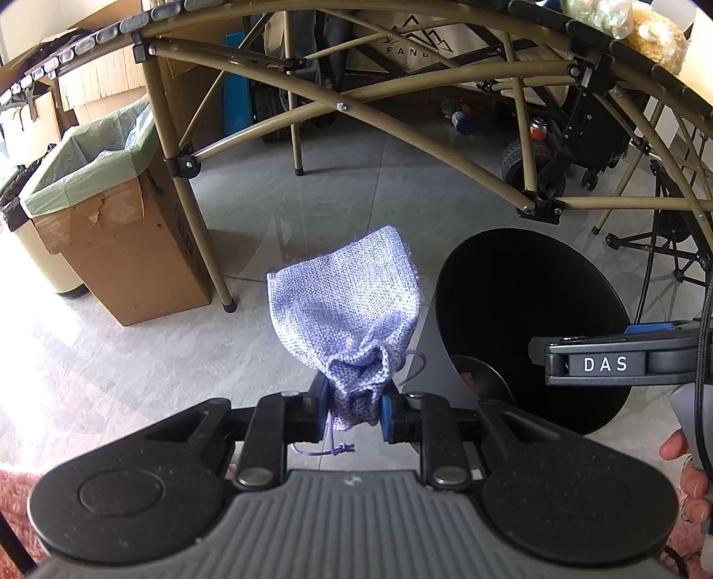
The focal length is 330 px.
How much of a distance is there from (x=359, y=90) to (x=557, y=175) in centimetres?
64.7

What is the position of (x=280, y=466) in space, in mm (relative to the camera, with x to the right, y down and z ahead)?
(-16, 36, 62)

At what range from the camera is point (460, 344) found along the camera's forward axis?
494 mm

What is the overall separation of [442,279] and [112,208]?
40.5 cm

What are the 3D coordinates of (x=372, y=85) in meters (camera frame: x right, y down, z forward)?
(0.015, -0.177, 0.238)

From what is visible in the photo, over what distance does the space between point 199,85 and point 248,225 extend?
45.9cm

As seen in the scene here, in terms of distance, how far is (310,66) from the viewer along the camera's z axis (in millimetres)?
611

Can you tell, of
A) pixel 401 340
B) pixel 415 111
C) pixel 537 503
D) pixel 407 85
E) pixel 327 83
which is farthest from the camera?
pixel 415 111

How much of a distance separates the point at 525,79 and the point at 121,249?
0.784 m

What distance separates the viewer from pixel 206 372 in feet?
1.663

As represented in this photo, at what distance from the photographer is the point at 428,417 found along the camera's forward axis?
85mm

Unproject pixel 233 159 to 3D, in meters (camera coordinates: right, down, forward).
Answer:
(-0.353, -0.400, 0.864)

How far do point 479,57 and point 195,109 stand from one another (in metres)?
0.735

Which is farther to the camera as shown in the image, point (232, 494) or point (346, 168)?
point (346, 168)

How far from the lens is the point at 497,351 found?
19.23 inches

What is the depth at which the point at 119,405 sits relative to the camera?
17.93 inches

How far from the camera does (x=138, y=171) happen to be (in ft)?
1.063

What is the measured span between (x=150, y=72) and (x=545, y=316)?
53.0 centimetres

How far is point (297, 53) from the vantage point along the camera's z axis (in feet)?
1.919

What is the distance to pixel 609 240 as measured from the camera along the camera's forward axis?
27.71 inches

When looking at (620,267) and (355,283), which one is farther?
(620,267)

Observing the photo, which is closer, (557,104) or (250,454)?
(250,454)

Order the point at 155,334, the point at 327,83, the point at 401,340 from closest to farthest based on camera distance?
the point at 401,340 < the point at 155,334 < the point at 327,83
